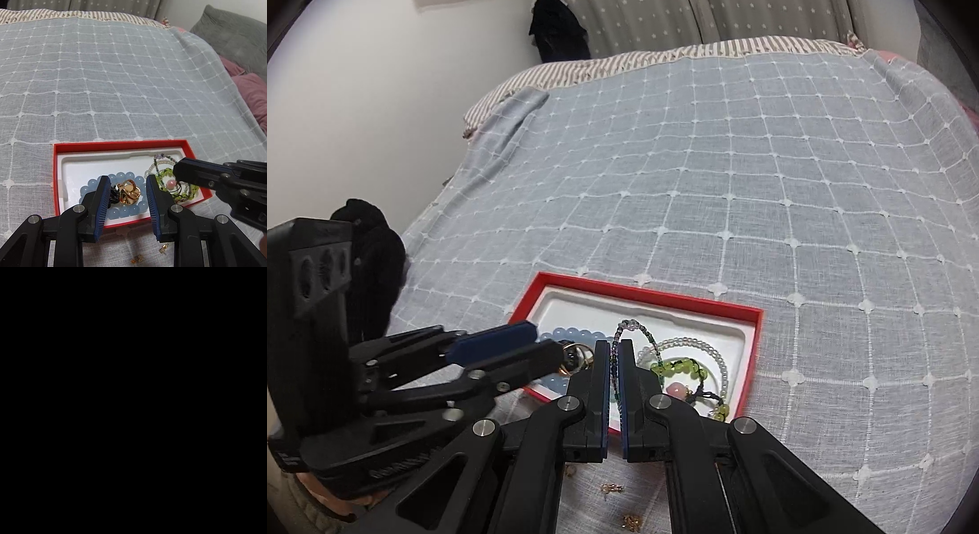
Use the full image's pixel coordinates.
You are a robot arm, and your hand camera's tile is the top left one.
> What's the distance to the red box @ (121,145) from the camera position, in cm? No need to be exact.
around 18 centimetres
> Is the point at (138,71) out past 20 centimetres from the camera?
yes
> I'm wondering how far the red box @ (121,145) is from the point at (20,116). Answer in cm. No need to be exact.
around 21 centimetres
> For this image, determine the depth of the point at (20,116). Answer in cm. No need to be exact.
around 22 centimetres
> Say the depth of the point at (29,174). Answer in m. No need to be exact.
around 0.16 metres
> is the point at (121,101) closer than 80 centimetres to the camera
yes
